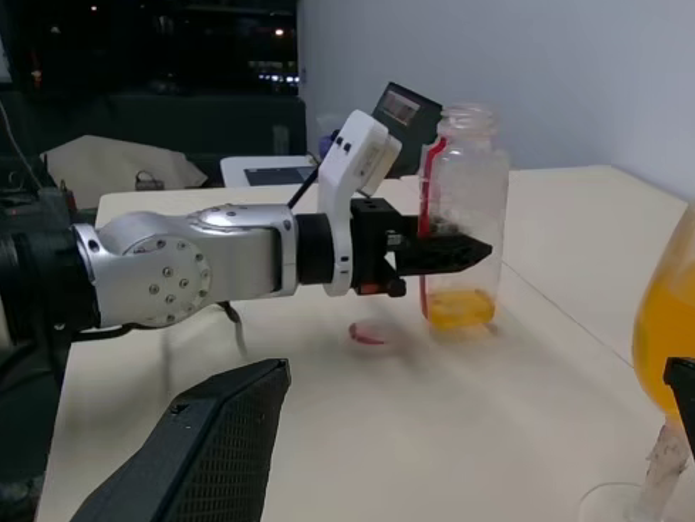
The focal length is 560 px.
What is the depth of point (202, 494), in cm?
6.7
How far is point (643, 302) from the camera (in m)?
0.227
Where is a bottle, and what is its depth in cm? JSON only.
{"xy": [465, 172], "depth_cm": 36.9}
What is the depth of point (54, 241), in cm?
28.0
